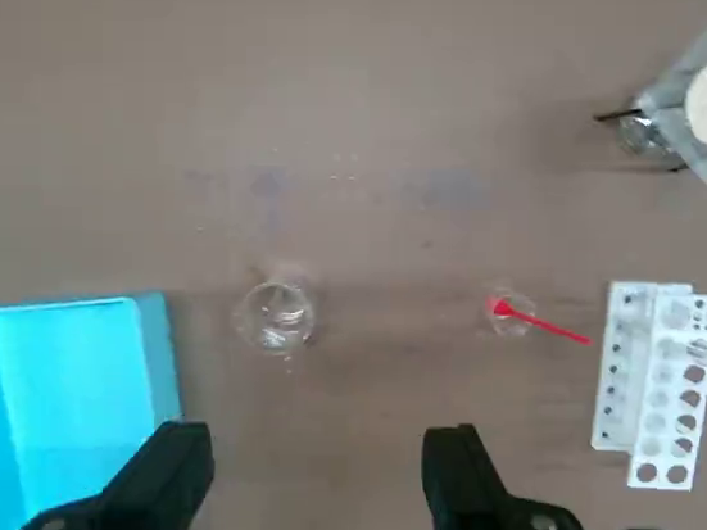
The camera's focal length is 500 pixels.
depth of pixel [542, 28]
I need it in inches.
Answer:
22.6
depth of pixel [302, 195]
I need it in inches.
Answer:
23.4
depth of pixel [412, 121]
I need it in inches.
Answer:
23.0
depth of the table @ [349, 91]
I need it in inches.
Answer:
22.9
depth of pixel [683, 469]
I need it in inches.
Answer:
22.0
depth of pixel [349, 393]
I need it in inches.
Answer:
24.7
